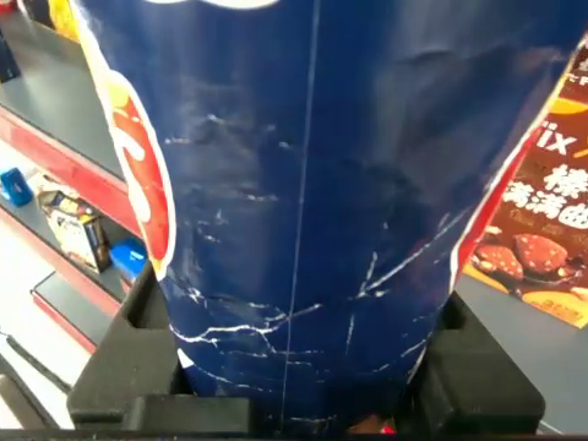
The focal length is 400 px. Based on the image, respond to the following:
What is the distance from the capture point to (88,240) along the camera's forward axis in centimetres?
71.9

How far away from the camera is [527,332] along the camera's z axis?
1.069ft

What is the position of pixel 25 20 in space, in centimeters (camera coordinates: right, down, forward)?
(-46.1, -34.5, 64.7)

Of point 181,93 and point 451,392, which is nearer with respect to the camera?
point 181,93

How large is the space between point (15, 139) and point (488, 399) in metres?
0.59

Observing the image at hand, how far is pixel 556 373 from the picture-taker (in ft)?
1.00

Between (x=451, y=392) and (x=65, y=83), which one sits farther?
(x=65, y=83)

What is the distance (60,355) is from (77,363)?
80 millimetres

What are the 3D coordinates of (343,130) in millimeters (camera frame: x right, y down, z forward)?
(5, -10, 44)

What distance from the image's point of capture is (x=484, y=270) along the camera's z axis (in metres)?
0.34

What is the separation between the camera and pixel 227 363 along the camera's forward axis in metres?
0.07

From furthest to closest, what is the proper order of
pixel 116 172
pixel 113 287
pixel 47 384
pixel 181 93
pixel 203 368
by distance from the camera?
pixel 47 384 → pixel 113 287 → pixel 116 172 → pixel 203 368 → pixel 181 93

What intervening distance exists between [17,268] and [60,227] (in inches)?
37.97

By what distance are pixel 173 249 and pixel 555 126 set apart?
0.807 ft

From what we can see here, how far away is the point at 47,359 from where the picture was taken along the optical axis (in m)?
1.33

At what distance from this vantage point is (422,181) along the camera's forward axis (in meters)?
0.05

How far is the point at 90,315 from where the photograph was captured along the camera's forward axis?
52.82 inches

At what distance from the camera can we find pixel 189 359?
0.07 metres

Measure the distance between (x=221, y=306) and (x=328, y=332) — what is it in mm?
17

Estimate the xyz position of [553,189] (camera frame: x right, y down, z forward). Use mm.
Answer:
(158, -19, 262)

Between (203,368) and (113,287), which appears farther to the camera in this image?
(113,287)

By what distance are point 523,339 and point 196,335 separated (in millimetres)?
325

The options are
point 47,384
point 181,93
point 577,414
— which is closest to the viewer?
point 181,93
